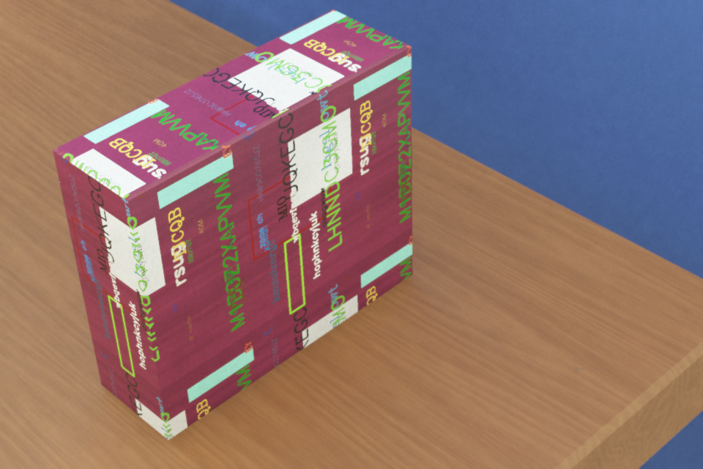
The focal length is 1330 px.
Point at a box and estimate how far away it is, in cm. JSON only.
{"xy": [242, 215], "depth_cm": 31.9}
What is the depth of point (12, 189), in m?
0.425
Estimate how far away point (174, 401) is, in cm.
33.1
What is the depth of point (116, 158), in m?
0.301
